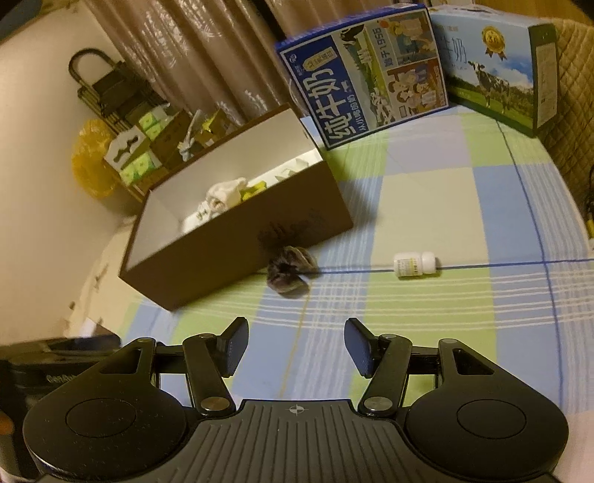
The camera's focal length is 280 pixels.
[request] The small white bottle — how wide is it in reality (cm)? Reply in plain English.
[reply] That'd be about 3 cm.
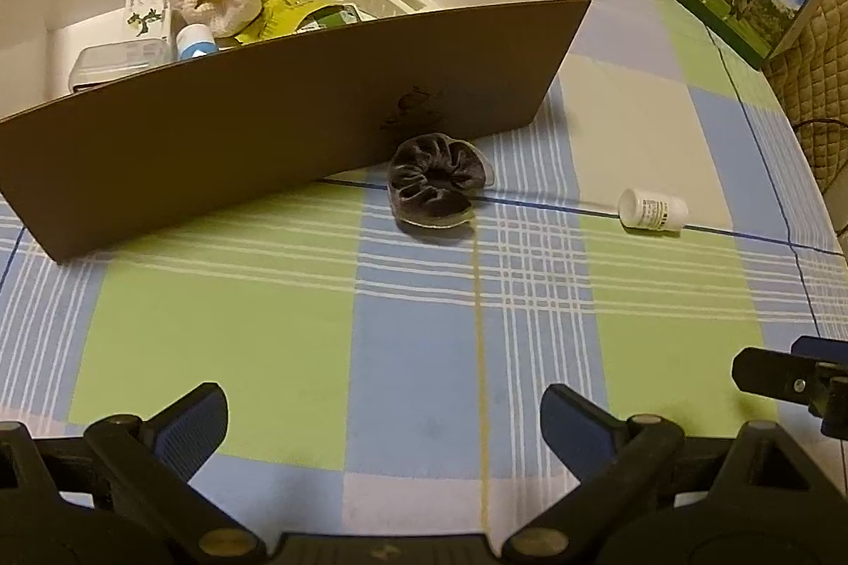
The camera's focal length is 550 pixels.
[request] The scrunchie — how wide is it in reality (cm)? Reply in plain English.
[reply] That'd be about 5 cm.
